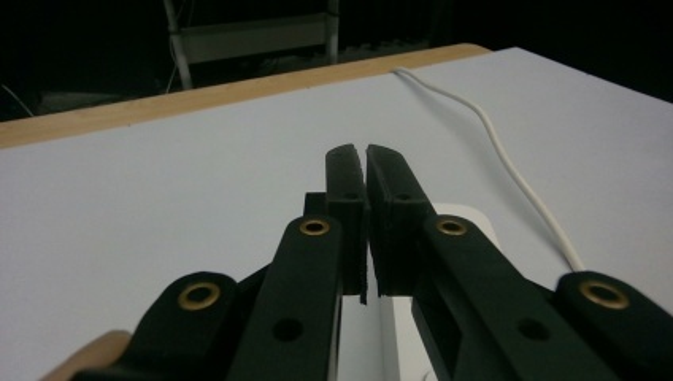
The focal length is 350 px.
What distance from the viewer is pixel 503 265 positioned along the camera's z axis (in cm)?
6.4

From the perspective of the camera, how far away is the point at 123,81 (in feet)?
5.60

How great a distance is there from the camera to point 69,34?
4.999ft

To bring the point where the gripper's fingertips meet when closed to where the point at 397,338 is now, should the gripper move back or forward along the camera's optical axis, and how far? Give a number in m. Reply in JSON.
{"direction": "forward", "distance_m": 0.047}

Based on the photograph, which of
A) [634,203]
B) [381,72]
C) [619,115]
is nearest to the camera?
[634,203]

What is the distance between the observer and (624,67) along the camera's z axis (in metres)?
0.86

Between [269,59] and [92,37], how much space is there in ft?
2.75

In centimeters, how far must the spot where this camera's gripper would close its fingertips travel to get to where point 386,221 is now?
3.0

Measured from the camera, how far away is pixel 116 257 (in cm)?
22.4

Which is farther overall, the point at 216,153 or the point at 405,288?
the point at 216,153

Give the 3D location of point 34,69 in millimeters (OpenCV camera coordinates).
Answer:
(-1374, -552, 1553)

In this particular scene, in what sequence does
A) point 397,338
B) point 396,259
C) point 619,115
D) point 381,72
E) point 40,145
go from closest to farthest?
point 396,259 → point 397,338 → point 40,145 → point 619,115 → point 381,72

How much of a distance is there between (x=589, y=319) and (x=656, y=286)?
0.798 feet

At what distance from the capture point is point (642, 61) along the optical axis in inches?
32.41

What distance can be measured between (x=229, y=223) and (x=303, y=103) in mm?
199

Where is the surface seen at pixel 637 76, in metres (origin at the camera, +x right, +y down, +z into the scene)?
(0.737, -0.279, 0.839)

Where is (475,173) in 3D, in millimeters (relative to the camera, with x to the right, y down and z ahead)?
(126, -15, 312)

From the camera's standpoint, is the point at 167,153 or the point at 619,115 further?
the point at 619,115

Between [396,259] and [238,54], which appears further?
[238,54]

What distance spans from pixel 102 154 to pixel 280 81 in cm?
25.3

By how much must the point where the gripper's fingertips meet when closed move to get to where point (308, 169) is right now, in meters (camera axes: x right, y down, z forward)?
(-0.035, -0.021, 0.194)

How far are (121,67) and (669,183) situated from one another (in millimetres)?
2007

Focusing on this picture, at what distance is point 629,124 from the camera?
0.40 m

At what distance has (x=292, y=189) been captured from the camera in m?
0.28

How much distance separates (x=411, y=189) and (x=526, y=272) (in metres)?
0.19

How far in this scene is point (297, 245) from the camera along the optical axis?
0.07m

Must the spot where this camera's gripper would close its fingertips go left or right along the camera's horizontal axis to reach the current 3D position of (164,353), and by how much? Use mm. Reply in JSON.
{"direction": "left", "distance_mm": 35}
